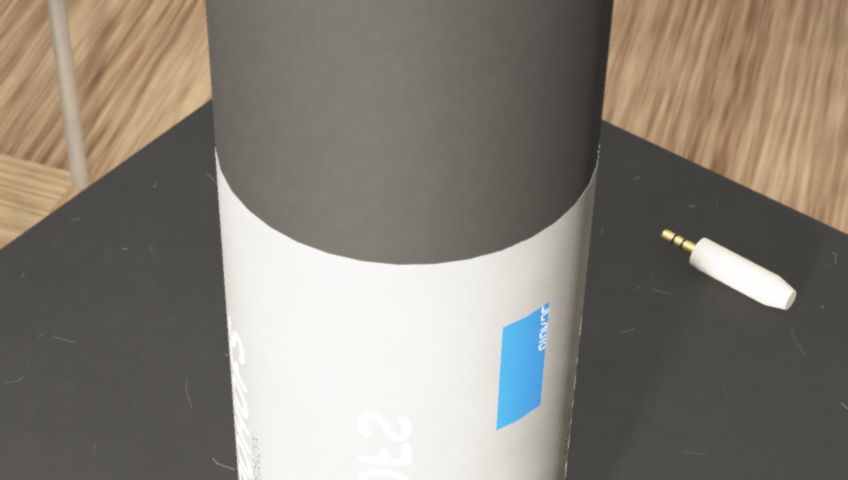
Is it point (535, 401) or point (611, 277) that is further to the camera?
point (611, 277)

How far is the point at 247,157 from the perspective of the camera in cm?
41.1

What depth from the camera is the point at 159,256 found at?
639 mm

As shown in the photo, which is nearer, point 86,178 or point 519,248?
point 519,248

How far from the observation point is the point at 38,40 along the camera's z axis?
4.102ft

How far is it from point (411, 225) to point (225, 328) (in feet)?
0.730

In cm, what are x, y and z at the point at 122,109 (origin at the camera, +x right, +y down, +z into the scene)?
(-18.8, -8.1, 119.8)

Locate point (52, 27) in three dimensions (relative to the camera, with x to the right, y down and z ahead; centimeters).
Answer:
(-20.5, -11.7, 106.4)

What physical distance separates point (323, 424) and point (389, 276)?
0.054m

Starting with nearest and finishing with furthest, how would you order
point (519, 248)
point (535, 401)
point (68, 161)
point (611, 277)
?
point (519, 248), point (535, 401), point (611, 277), point (68, 161)

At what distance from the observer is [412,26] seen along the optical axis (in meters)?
0.368

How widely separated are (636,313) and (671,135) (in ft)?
1.901

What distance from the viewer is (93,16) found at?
4.170ft

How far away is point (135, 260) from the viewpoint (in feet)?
2.090

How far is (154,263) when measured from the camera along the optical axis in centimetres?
63.6

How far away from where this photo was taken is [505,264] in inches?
16.43

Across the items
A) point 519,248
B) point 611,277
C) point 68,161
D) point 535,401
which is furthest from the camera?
point 68,161

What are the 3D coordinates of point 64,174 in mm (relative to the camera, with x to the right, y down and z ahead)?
(-213, -39, 1141)

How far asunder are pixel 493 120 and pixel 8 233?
756 millimetres

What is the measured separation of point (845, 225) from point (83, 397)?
0.646 m

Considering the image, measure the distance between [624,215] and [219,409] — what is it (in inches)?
6.31

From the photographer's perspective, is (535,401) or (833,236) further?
(833,236)

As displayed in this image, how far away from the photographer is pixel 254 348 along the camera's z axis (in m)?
0.452
